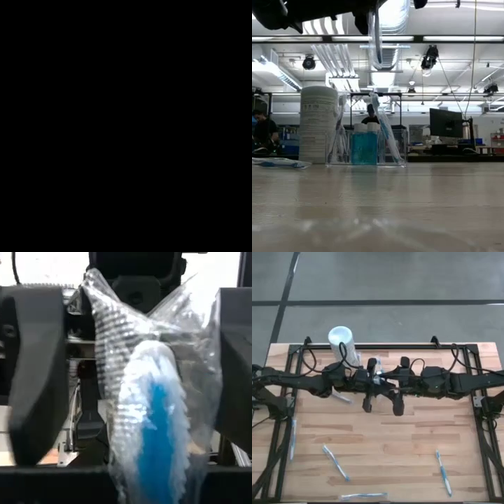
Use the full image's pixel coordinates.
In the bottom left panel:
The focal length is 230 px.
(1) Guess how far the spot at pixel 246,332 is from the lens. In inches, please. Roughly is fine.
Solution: 3 in
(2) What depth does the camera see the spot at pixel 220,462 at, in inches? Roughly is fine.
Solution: 25 in
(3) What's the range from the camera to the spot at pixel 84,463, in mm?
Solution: 59 mm
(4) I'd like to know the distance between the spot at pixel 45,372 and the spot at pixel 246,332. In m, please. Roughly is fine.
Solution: 0.07 m
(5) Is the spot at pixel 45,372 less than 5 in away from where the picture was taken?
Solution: Yes
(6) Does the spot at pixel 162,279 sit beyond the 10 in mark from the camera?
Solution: No
